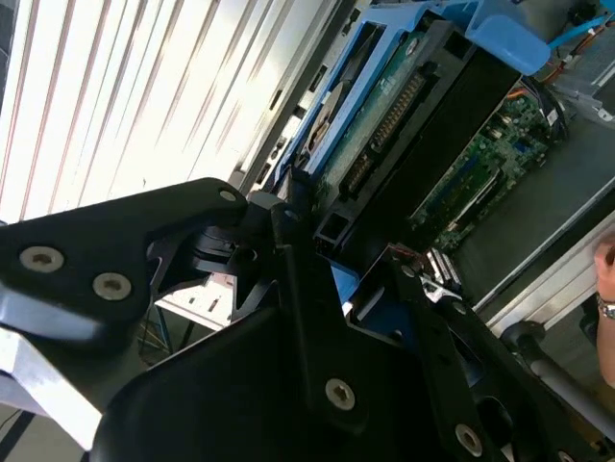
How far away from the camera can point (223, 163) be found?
1.904ft

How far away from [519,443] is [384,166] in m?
0.082

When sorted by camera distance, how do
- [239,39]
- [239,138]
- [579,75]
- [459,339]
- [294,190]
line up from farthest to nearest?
[239,138] → [239,39] → [579,75] → [294,190] → [459,339]

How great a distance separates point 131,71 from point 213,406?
0.563 metres

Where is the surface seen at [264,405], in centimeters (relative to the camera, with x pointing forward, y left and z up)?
(6.7, 0.7, -3.1)

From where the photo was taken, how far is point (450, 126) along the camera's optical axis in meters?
0.114

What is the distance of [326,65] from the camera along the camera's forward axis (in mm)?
352

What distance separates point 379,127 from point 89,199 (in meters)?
0.630

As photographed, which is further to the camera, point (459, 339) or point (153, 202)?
point (459, 339)

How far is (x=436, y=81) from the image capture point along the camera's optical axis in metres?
0.110

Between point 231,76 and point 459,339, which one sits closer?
point 459,339

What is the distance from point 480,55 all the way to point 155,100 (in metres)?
0.522

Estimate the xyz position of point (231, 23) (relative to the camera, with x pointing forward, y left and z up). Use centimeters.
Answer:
(48.6, 9.6, 26.3)

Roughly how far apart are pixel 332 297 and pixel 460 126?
0.217 ft

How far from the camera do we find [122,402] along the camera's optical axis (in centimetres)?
5.8

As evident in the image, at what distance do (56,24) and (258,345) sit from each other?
1.948 feet

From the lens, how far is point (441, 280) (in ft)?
1.714

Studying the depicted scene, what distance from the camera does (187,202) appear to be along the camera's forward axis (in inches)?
4.04

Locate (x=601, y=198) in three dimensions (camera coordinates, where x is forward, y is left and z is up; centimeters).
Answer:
(40.5, -31.7, 3.2)

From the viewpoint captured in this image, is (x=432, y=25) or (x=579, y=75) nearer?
(x=432, y=25)

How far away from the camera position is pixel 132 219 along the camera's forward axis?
0.088 metres

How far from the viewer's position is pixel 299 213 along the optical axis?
0.123 metres

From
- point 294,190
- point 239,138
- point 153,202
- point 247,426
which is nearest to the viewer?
point 247,426
